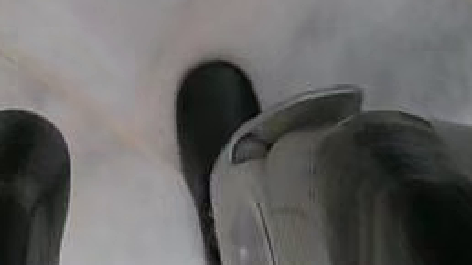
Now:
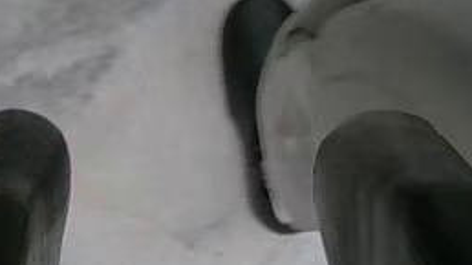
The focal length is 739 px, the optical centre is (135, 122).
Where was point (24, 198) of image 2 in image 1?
on the gripper
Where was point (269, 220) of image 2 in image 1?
out of view
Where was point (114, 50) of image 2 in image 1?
hidden
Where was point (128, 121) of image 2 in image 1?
hidden
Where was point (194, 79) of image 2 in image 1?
out of view
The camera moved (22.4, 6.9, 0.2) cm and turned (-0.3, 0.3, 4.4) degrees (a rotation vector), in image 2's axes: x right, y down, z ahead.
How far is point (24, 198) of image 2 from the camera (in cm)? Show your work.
Same point in image 1: it moves with the camera, so can't triangulate
Depth ≈ 7.7 cm
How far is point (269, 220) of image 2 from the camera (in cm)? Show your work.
Same point in image 1: out of view, so can't triangulate
Depth ≈ 59.8 cm
